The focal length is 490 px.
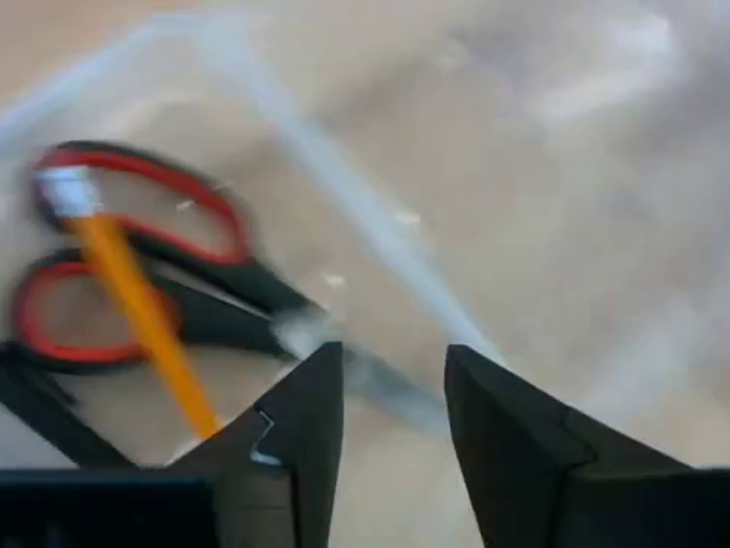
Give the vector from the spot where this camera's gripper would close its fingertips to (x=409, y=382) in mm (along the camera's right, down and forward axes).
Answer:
(12, 26, 99)

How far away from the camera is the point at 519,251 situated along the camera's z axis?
24.1 cm

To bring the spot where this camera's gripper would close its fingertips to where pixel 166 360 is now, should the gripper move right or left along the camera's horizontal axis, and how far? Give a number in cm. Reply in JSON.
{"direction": "left", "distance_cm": 6.9}

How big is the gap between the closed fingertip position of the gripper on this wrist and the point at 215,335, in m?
0.082

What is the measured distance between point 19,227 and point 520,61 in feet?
0.758

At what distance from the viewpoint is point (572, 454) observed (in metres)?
0.061

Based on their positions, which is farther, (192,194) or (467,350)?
(192,194)

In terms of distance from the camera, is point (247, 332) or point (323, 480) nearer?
point (323, 480)

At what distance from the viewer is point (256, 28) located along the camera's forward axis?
0.190 m

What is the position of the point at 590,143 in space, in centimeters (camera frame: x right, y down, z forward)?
(12.1, -7.0, 26.8)

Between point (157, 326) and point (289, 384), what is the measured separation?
0.087m

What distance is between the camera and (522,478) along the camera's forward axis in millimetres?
70

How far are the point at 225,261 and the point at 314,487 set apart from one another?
0.369ft

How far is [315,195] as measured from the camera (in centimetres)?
19.6

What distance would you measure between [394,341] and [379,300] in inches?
0.73

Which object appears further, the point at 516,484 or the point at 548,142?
the point at 548,142

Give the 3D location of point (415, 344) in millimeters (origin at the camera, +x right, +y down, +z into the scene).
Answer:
(22, 30, 211)

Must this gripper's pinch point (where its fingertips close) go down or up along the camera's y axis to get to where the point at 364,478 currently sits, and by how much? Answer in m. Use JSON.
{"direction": "down", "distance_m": 0.062}

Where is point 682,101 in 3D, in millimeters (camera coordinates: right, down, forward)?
(195, -106, 307)

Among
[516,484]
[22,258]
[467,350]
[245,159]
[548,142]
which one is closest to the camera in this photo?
[516,484]

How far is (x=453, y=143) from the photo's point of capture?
0.228 meters

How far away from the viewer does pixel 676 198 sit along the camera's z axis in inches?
11.70

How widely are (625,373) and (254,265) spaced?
21.1cm

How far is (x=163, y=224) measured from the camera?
169 mm

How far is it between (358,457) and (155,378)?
84mm

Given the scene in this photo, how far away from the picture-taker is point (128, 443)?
0.523ft

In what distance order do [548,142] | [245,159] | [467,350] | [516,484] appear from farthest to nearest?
[548,142]
[245,159]
[467,350]
[516,484]
